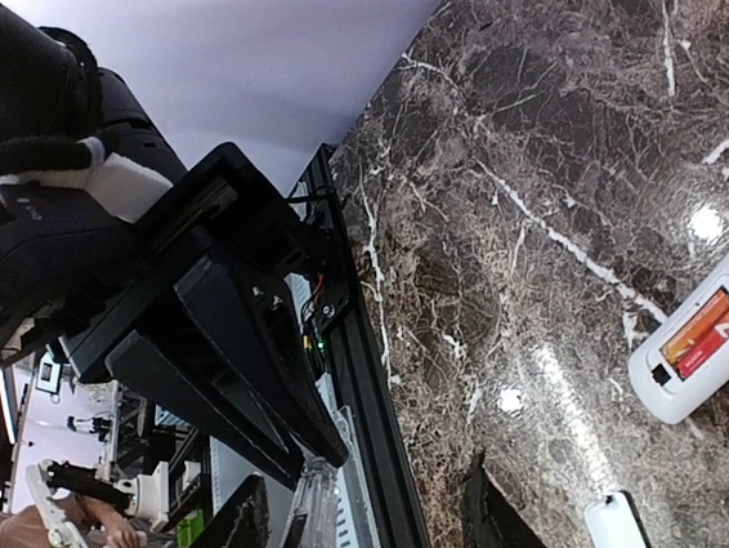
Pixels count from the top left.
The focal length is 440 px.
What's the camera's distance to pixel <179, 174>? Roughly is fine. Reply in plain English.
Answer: I'd say 6 inches.
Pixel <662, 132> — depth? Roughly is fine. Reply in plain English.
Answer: About 9 inches.
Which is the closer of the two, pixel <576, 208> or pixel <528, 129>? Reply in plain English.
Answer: Pixel <576, 208>.
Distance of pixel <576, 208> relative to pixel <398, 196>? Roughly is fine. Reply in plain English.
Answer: Around 8 inches.
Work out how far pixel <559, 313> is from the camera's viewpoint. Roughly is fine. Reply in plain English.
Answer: Approximately 10 inches.
